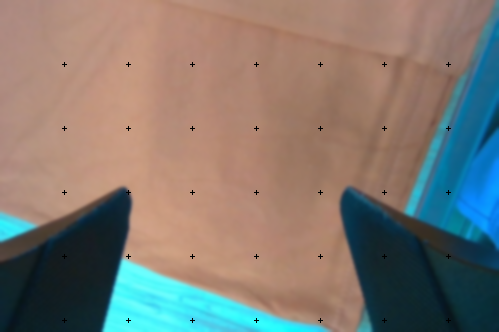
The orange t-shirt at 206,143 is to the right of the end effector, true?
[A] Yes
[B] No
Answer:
B
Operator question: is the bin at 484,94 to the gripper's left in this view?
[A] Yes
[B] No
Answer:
B
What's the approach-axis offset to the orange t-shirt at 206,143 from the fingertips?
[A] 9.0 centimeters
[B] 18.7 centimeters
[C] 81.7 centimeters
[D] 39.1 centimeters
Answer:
A
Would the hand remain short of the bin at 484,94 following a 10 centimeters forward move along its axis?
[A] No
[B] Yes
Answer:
A
